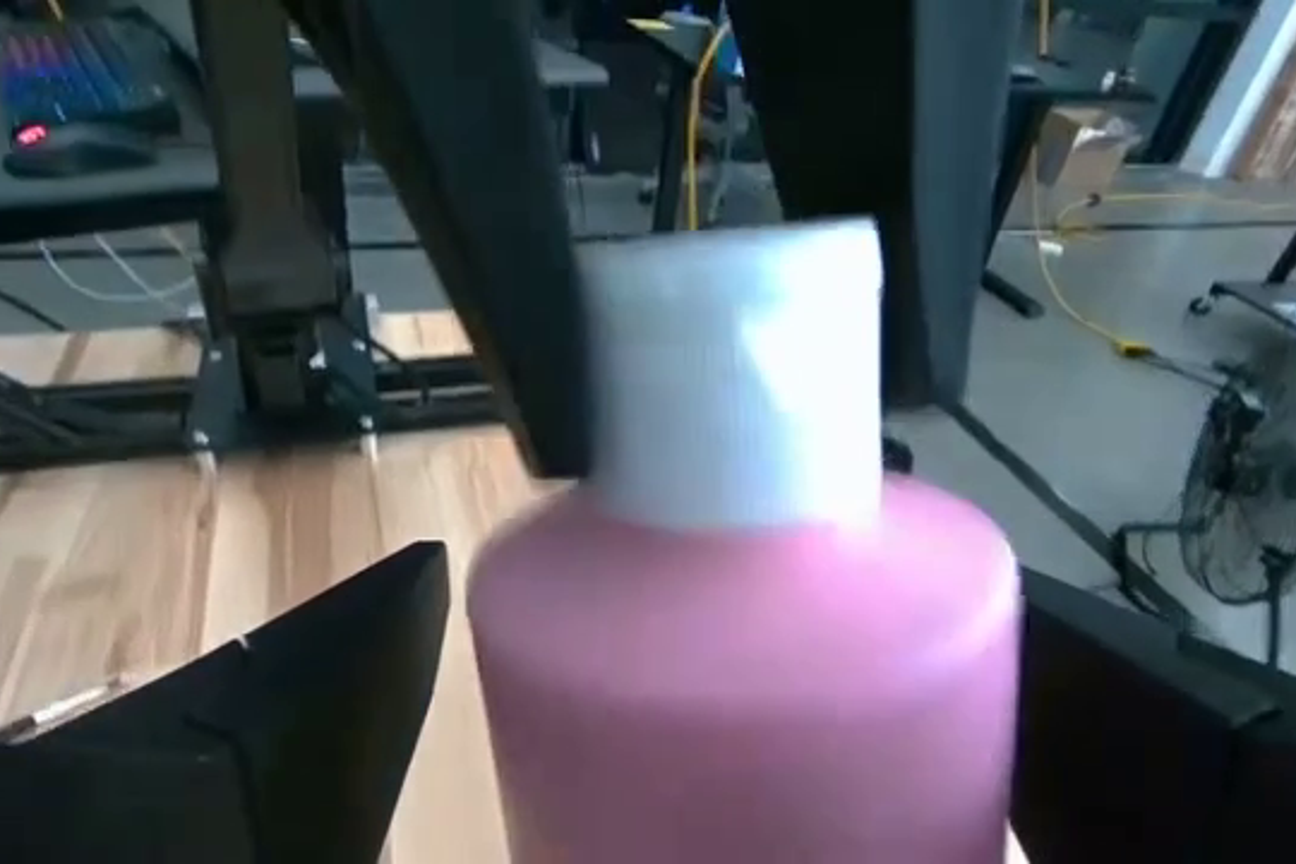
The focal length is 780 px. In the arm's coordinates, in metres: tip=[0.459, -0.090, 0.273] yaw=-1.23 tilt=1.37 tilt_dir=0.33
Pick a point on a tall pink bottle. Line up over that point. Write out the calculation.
Tall pink bottle: pixel (740, 649)
Spot straight below the gripper: (698, 562)
Error right in the image ≈ -0.005 m (measured in the arm's xy plane; from this camera angle, the point appears right of the landing spot)
Error up in the image ≈ -0.043 m
Image right, in the arm's axes = (cos(yaw), sin(yaw)) = (cos(-1.23), sin(-1.23)) = (0.334, -0.942)
Image up, in the arm's axes = (-sin(yaw), cos(yaw)) = (0.942, 0.334)
Move = error right · image right + error up · image up = -0.005 · (0.334, -0.942) + (-0.043) · (0.942, 0.334) = (-0.042, -0.010) m
New position = tip + move = (0.459, -0.090) + (-0.042, -0.010) = (0.417, -0.100) m
Distance to move = √((-0.042)² + (-0.010)²) = 0.043 m
Lined up already (within 0.02 m)? 0.043 ≥ 0.02, so no
